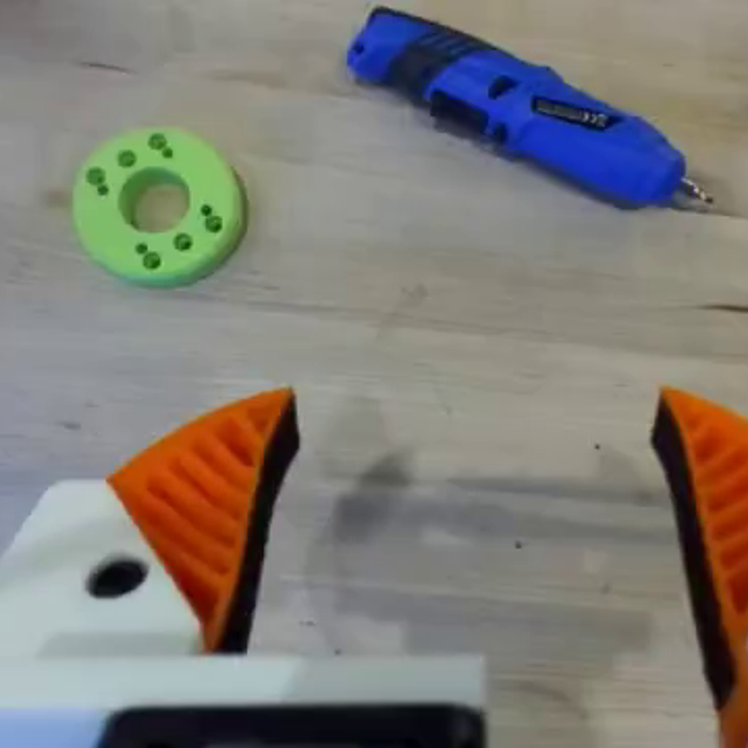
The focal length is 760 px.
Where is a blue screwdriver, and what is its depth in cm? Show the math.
Pixel: (514, 109)
Endpoints: (355, 34), (708, 196)
Span in the image = sqrt((708 - 355)^2 + (196 - 34)^2) = 388 px
Real span: about 23.7 cm
Depth = focal length * real span / span in the image = 760 * 23.7 / 388 = 46.4 cm
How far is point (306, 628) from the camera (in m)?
0.412
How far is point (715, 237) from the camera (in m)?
0.477
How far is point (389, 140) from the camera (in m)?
0.466
